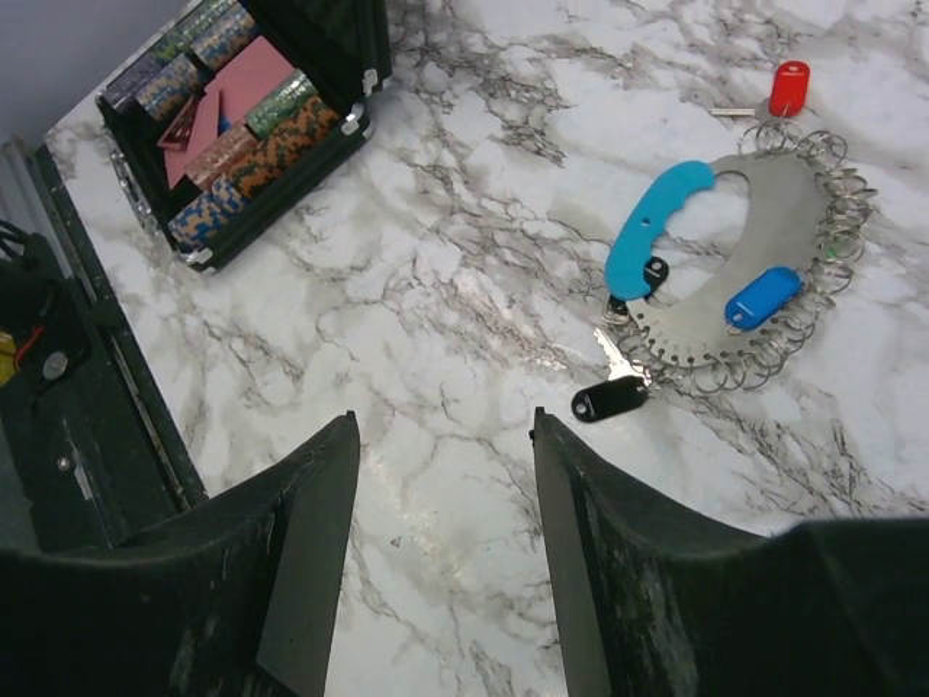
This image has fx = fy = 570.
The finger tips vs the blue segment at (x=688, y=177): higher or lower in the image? lower
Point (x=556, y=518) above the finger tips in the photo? no
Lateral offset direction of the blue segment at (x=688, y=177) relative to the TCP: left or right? right
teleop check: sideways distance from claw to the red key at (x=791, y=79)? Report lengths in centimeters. right: 22.8 cm
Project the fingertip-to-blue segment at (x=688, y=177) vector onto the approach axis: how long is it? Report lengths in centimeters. 26.6 cm
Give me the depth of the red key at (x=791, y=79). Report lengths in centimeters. 38.2 cm
